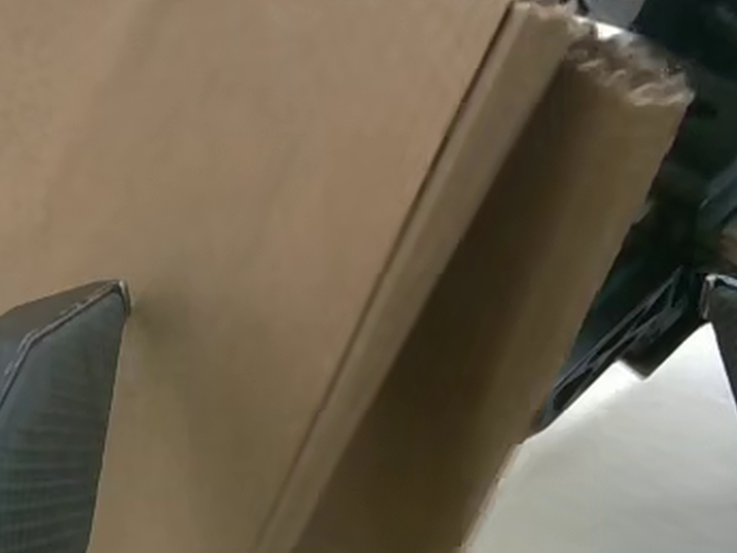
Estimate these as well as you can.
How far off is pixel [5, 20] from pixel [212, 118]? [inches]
Roughly 1.6 in

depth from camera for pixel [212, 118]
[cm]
Roughly 9.4 cm

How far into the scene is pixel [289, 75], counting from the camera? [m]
Roughly 0.088 m

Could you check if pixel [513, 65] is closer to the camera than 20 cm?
Yes

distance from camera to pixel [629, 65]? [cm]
Roughly 8.3 cm

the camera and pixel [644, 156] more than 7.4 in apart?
No

